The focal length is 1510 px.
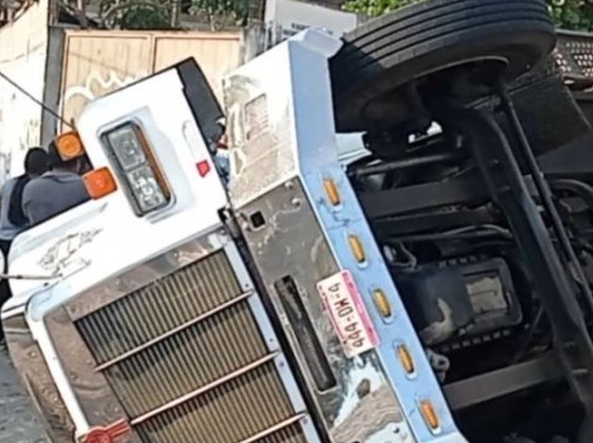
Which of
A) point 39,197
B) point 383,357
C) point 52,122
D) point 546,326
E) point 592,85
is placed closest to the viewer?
point 383,357

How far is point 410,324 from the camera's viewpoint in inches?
183

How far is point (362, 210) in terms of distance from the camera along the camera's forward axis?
4.78 metres

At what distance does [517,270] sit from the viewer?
5.39m

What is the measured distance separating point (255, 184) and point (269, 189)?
59mm

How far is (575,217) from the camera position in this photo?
6155 mm

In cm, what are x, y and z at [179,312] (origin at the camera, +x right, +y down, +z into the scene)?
(-37, 29, 477)

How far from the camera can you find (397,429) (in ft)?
14.8

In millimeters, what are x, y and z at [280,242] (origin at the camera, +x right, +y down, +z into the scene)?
(-50, 65, 4609)

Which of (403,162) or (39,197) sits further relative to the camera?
(39,197)

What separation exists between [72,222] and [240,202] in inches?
28.5

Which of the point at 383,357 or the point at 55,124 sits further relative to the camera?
the point at 55,124

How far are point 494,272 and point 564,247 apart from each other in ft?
1.31

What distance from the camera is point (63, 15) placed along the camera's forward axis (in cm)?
2453

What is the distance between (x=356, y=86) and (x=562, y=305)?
1.07 metres

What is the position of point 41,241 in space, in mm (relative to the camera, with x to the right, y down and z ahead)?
(-870, 68, 5151)

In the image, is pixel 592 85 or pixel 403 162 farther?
pixel 592 85

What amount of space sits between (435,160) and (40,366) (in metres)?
1.55

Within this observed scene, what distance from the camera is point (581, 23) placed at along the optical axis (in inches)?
808

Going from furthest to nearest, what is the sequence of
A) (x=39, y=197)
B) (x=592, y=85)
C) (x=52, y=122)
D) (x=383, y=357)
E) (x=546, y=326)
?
(x=52, y=122)
(x=39, y=197)
(x=592, y=85)
(x=546, y=326)
(x=383, y=357)

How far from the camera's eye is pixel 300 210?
4.58 m

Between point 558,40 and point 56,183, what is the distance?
13.0 ft

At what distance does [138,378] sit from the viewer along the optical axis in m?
4.83
